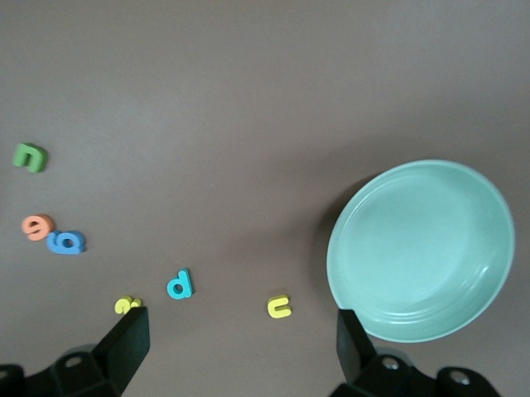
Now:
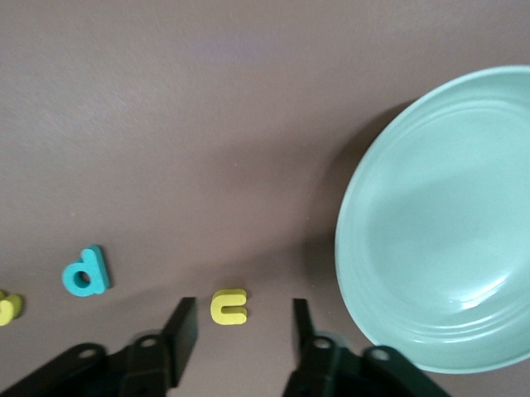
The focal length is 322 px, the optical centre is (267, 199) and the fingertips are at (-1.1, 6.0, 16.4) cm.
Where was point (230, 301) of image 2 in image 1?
[279, 303]
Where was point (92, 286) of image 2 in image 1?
[183, 293]
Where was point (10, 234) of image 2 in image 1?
[136, 262]
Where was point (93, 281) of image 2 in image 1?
[185, 290]
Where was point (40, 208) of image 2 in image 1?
[154, 247]
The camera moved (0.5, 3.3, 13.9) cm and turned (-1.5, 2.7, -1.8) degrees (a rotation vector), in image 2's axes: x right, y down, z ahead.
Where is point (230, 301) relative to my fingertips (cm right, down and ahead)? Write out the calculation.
Match in image 1: (279, 303)
Lens distortion: too large to triangulate
Depth by eye ≈ 21.4 cm
Right of the camera = (x − centre x) × depth ÷ focal length = (230 − 267) × 21.4 ÷ 322 = -2.5 cm
Down from the camera = (y − centre y) × depth ÷ focal length = (301 − 199) × 21.4 ÷ 322 = 6.8 cm
From the fingertips = (right, down, depth) − fingertips = (-2.5, 6.8, 21.4) − (-1.1, 6.0, 16.4) = (-1.4, 0.8, 5.0) cm
Between the fingers? no
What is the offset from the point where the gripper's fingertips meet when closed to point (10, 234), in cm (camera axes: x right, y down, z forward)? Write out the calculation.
Match in image 1: (136, 262)
Lens distortion: small
Corrected for the turn = (136, 262) rotated by (1.5, -2.7, 1.8) degrees = (117, 250)
Parallax in x = 117 − 10 = 107 px
Pixels from centre = 117 − 267 = -150 px
Depth = (focal length × move right − pixels from centre × move ahead) ÷ parallax = (322 × 0.5 − (-150) × 13.9) ÷ 107 = (161 − (-2085)) ÷ 107 = 2246 ÷ 107 = 21.0 cm
Right of the camera ≈ -17.0 cm
Down from the camera ≈ 2.3 cm
From the fingertips = (right, down, depth) − fingertips = (-17.0, 2.3, 21.0) − (-1.1, 6.0, 16.4) = (-15.9, -3.7, 4.6) cm
Between the fingers? no
